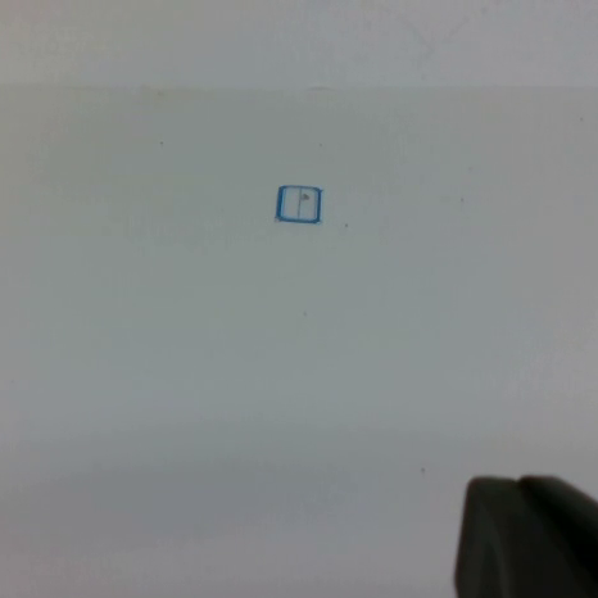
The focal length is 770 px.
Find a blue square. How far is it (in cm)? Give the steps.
Position in the image: (298, 204)
Edges: (278, 202), (320, 206)
Apparent span = √((320 - 278)² + (206 - 202)²) = 42 px
Real span ≈ 2.0 cm
Distance = focal length · real span / apparent span = 770 · 2.0 / 42 = 36.7 cm
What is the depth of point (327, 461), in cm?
25.9
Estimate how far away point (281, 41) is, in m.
0.42
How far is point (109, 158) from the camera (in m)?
0.38
